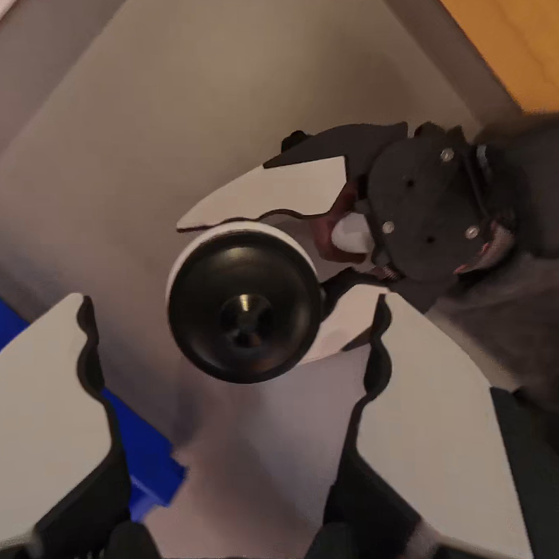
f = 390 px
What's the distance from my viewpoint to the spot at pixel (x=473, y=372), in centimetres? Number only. 9.3
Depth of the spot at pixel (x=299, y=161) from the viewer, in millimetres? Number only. 206
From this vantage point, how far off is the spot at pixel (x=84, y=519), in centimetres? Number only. 5.9
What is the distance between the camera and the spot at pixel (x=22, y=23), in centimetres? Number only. 31.8
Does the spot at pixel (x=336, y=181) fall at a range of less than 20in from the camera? yes
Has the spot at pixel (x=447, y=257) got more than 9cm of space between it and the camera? yes
